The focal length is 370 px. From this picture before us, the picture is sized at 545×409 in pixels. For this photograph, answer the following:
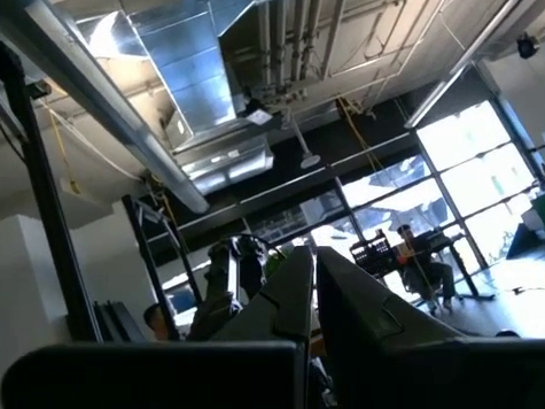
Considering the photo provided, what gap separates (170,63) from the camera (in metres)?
2.515

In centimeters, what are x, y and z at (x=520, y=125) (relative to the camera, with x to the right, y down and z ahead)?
(330.1, -104.7, 478.5)

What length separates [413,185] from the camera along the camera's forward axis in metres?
5.117

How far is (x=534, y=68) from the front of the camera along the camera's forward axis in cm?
454.3

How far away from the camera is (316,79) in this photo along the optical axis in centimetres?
398.2

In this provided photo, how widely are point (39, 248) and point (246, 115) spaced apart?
96.76 inches

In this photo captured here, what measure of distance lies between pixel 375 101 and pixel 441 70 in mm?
966

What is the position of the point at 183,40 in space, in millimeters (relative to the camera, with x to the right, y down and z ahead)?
(-568, -1042, 2371)

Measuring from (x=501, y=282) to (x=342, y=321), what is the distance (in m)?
5.547

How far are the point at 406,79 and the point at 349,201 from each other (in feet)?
5.884

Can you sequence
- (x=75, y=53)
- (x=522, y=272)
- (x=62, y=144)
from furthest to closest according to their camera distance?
1. (x=522, y=272)
2. (x=62, y=144)
3. (x=75, y=53)

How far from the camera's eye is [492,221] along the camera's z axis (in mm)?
4925

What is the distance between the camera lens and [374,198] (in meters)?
5.150

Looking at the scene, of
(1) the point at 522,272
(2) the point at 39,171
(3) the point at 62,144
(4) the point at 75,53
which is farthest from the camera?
(1) the point at 522,272

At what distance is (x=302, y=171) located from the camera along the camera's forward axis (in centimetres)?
529.7

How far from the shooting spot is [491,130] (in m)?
5.048

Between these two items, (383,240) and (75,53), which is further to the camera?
(383,240)

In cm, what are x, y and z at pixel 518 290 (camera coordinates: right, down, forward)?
(291.1, 101.3, 427.4)

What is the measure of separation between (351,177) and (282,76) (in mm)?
2036

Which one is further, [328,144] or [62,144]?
[328,144]

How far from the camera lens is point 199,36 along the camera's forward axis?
2389 millimetres

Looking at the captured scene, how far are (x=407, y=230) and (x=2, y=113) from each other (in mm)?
4981

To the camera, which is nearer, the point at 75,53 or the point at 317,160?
the point at 75,53
